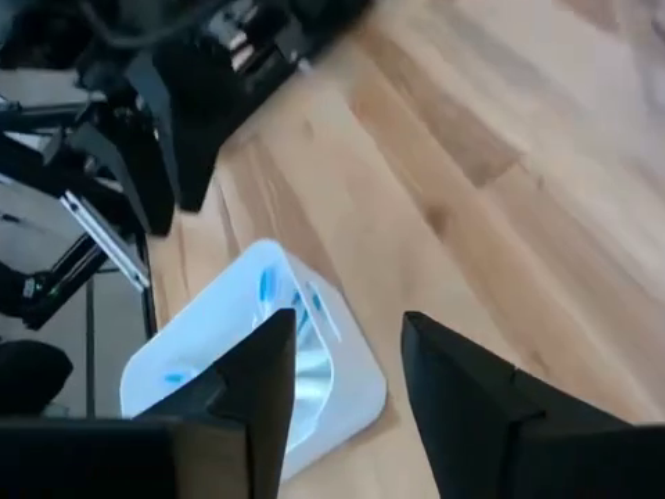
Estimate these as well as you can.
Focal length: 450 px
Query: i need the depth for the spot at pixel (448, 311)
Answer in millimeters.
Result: 317 mm
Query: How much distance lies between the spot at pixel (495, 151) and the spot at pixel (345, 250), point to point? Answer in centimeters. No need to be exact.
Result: 14 cm
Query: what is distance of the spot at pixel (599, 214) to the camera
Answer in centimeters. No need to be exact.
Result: 28 cm
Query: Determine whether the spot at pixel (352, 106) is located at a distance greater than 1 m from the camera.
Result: no
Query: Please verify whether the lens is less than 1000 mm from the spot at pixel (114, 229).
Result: yes
